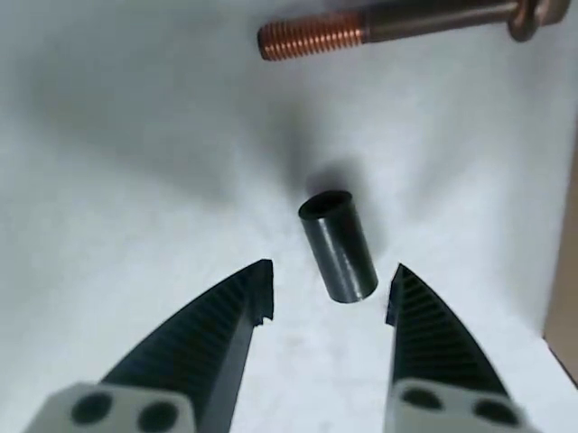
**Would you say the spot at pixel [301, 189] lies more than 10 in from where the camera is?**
no

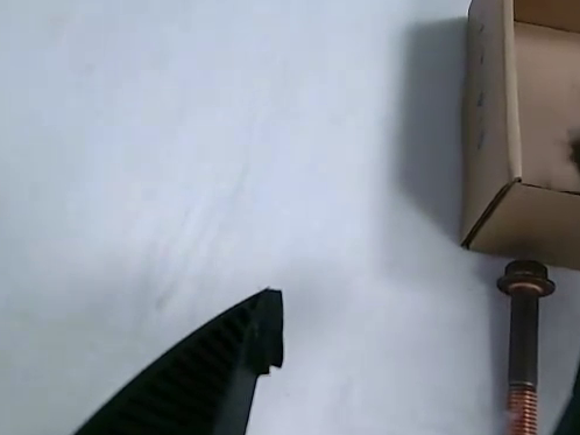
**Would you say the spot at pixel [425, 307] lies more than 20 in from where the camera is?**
no

